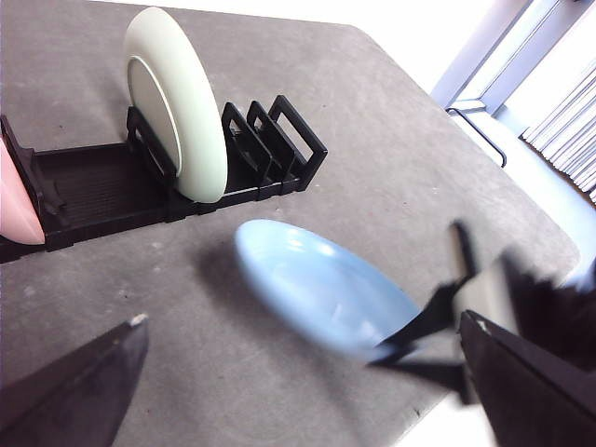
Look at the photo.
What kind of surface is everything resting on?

A smooth grey-brown tabletop or counter

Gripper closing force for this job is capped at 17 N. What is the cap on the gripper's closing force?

17 N

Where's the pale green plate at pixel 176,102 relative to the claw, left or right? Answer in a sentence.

I'm going with left.

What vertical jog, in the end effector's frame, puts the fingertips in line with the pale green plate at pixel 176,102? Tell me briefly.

Just 4.1 cm up.

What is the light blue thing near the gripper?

A plate

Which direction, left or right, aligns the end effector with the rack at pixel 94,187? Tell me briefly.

Left, that's it.

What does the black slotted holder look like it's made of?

Probably black plastic

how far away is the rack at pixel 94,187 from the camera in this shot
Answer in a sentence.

It's 47.2 cm away.

